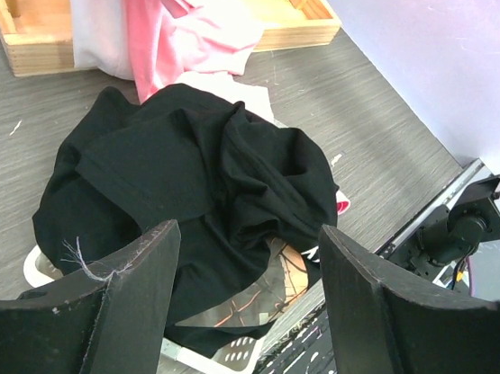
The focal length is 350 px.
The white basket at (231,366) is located 21.8 cm from the end effector's fingertips.
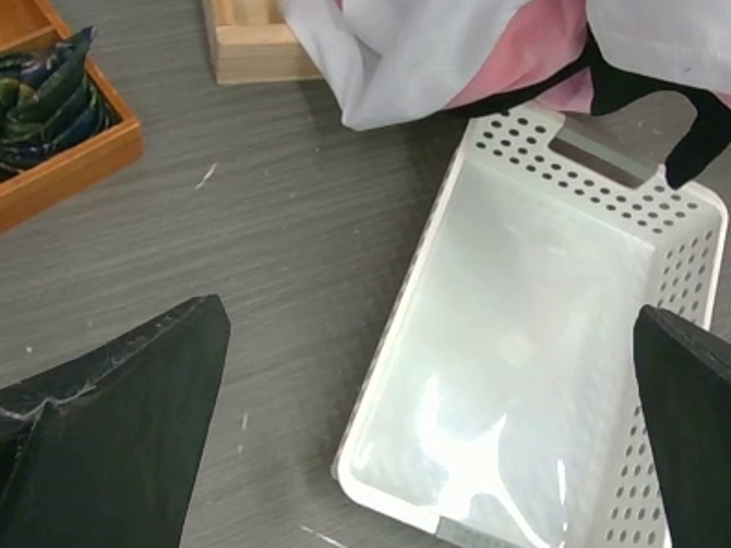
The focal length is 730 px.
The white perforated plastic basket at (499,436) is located 38.3 cm from the end effector's fingertips.
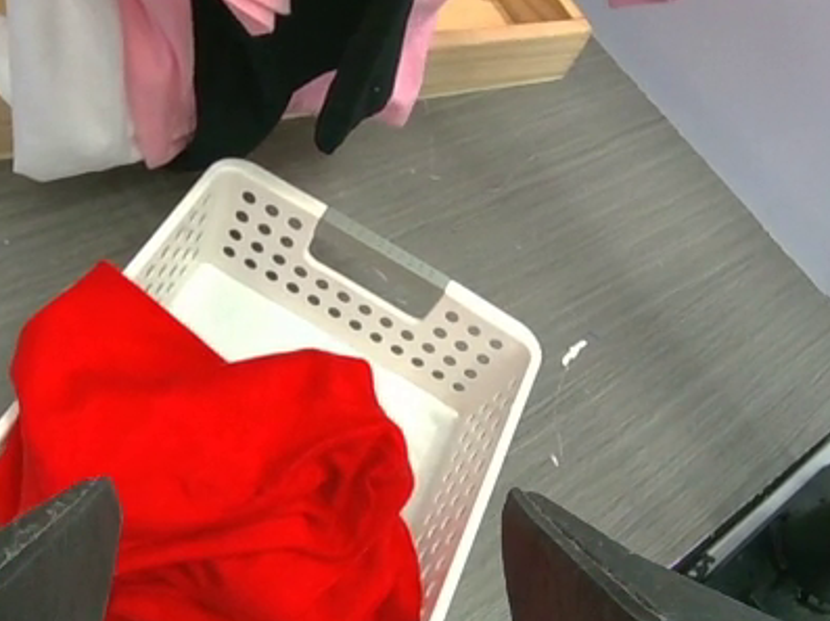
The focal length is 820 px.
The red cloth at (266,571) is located 17.9 cm from the end effector's fingertips.
